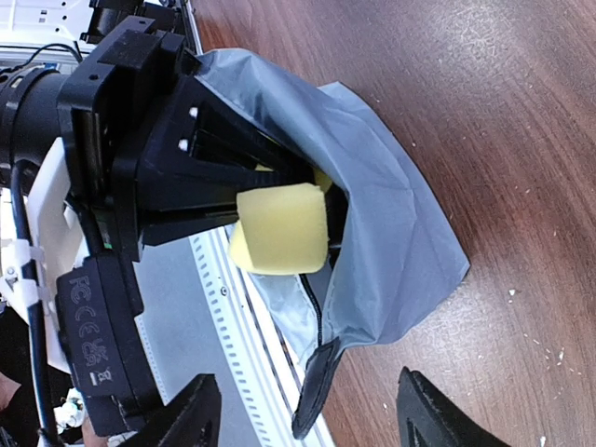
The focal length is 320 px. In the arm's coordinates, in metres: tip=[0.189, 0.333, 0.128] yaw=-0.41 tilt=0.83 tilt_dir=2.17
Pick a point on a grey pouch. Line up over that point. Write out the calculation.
Grey pouch: pixel (375, 306)
Where the gripper would land: (331, 377)
Gap right in the picture ~ 0.009 m
Gap up in the picture ~ 0.025 m
Picture right, in the arm's axes = (cos(yaw), sin(yaw)) = (cos(-0.41), sin(-0.41)) = (0.917, -0.399)
Picture up, in the arm's axes = (-sin(yaw), cos(yaw)) = (0.399, 0.917)
Move = gap right * picture right + gap up * picture up = 0.009 * (0.917, -0.399) + 0.025 * (0.399, 0.917) = (0.018, 0.019) m
New position = tip + move = (0.189, 0.333) + (0.018, 0.019) = (0.207, 0.352) m
Distance to move = sqrt(0.018**2 + 0.019**2) = 0.026 m
Already lined up (within 0.02 m)? 0.026 >= 0.02, so no
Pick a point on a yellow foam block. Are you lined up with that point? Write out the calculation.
Yellow foam block: pixel (280, 235)
Where the gripper would land: (331, 377)
Gap right in the picture ~ -0.023 m
Gap up in the picture ~ 0.050 m
Picture right, in the arm's axes = (cos(yaw), sin(yaw)) = (cos(-0.41), sin(-0.41)) = (0.917, -0.399)
Picture up, in the arm's axes = (-sin(yaw), cos(yaw)) = (0.399, 0.917)
Move = gap right * picture right + gap up * picture up = -0.023 * (0.917, -0.399) + 0.050 * (0.399, 0.917) = (-0.001, 0.055) m
New position = tip + move = (0.189, 0.333) + (-0.001, 0.055) = (0.188, 0.388) m
Distance to move = sqrt((-0.001)**2 + 0.055**2) = 0.055 m
Lined up (within 0.02 m)? 0.055 >= 0.02, so no
